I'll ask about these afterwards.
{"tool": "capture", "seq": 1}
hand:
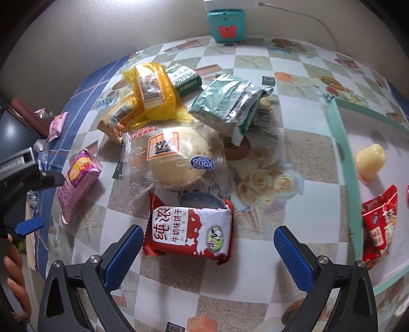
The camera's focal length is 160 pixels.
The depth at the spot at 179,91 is 19cm.
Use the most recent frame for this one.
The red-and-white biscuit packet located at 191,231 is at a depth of 12cm.
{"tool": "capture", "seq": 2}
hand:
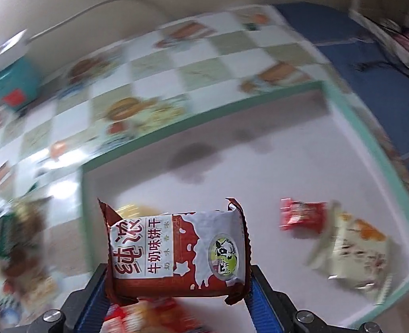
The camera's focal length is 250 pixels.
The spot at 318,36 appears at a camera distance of 36cm.
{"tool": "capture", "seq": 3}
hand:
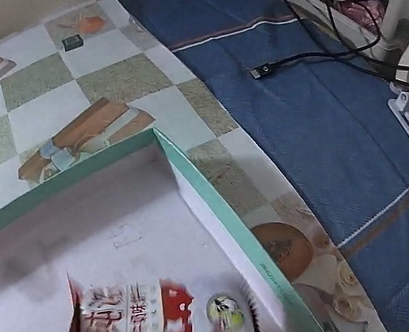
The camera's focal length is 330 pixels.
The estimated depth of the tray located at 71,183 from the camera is 18cm.
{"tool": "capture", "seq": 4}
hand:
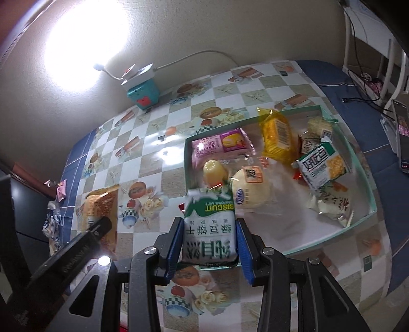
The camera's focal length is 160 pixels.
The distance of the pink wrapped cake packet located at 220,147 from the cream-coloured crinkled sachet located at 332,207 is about 20cm.
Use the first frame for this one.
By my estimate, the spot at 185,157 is 12cm from the camera.
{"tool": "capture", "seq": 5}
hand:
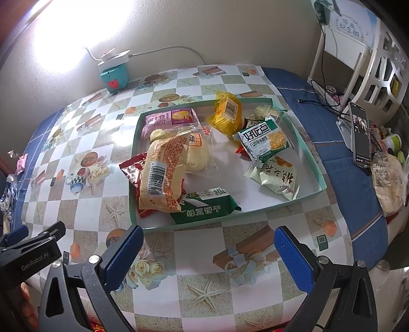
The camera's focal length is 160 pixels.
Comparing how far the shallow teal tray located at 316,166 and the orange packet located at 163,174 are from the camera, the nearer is the orange packet.
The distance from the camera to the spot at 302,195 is 22cm.
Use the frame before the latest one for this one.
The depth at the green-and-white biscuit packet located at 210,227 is 11cm.
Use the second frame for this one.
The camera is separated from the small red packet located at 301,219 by 19cm.
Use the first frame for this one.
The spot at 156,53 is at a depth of 30cm.
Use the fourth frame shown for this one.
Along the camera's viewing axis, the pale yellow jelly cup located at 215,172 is 24cm out.
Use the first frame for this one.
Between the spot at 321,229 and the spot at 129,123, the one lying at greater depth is the spot at 129,123.
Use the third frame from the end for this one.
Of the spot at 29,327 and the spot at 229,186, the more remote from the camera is the spot at 229,186.
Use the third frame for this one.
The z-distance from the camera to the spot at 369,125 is 26cm.
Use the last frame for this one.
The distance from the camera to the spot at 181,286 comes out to 17cm.
